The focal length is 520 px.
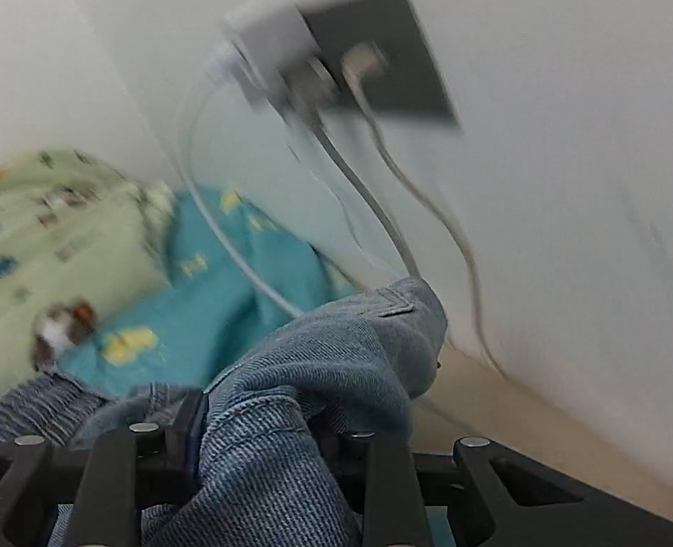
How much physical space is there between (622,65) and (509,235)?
147 millimetres

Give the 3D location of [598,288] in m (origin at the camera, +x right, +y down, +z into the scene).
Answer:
(0.145, 0.008, 0.264)

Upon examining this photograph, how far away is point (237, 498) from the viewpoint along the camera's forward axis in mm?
86

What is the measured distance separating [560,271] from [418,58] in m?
0.145

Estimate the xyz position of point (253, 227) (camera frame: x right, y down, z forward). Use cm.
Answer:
(-11.3, -6.4, 71.6)

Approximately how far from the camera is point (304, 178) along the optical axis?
539 mm

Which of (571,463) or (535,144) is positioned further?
(571,463)

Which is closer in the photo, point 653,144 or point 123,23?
point 653,144

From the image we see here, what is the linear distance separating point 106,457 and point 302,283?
1.399 feet

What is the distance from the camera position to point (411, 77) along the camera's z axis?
0.974ft

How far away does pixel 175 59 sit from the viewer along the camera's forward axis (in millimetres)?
685

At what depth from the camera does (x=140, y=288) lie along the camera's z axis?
23.79 inches

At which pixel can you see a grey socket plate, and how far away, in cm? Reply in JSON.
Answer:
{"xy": [390, 47], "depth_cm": 29.3}

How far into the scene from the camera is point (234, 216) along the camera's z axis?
0.804 metres

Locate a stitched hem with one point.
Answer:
(399, 306)

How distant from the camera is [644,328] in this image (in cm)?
24.6

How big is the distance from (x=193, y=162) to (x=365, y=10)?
81.2cm

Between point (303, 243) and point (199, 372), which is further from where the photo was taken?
point (303, 243)

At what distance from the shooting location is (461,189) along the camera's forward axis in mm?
327
